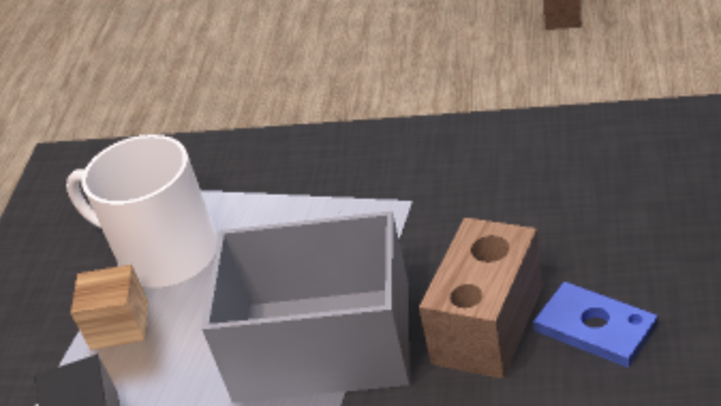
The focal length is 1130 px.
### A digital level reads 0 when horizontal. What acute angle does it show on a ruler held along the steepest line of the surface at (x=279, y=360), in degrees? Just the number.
90

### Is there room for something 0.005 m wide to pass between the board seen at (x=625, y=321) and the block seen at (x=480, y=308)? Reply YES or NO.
YES.

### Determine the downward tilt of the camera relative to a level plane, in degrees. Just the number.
40

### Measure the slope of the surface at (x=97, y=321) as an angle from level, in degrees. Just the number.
90

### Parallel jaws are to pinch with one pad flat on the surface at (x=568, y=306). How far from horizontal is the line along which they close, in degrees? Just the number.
90

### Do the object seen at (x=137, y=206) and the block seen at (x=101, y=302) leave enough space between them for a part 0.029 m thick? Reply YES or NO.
NO.

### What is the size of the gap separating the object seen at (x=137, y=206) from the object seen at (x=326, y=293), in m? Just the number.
0.062

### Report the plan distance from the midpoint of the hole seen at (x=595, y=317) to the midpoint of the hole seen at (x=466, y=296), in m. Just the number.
0.091

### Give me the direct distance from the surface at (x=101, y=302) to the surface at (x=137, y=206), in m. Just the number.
0.079

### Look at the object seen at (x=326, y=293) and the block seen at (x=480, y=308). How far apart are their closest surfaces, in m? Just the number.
0.016

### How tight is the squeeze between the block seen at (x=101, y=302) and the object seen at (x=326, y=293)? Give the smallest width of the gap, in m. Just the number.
0.079

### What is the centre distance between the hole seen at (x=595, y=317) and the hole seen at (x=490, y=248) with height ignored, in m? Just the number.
0.078

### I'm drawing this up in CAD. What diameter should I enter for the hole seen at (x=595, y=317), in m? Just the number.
0.021

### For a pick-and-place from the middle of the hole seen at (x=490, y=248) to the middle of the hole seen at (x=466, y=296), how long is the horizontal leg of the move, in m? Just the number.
0.049

